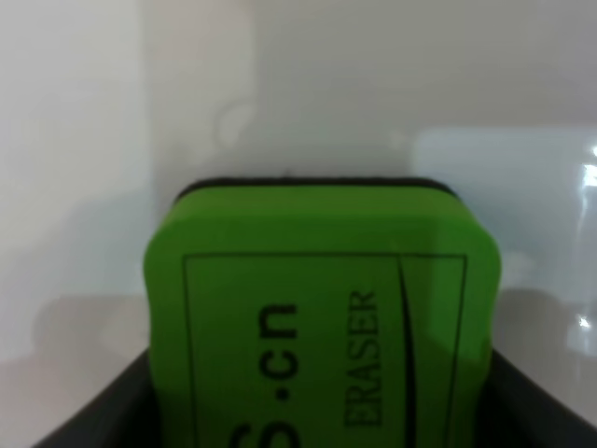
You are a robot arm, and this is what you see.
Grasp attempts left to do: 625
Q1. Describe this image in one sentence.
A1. A green block with dark lettering sits between the dark gripper fingers, above a blurry, pale, shiny background.

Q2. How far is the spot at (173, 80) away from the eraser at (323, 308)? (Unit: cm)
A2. 4.6

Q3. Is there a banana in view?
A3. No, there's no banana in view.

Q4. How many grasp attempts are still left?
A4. 625 grasp attempts

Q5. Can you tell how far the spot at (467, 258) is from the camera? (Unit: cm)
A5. 8.8

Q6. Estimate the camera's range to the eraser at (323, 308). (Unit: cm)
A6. 9.1

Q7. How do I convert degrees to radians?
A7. Multiply the degrees by pi and divide by 180.

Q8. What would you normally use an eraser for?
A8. It's used to rub out marks, such as pencil on paper or ink on a whiteboard.

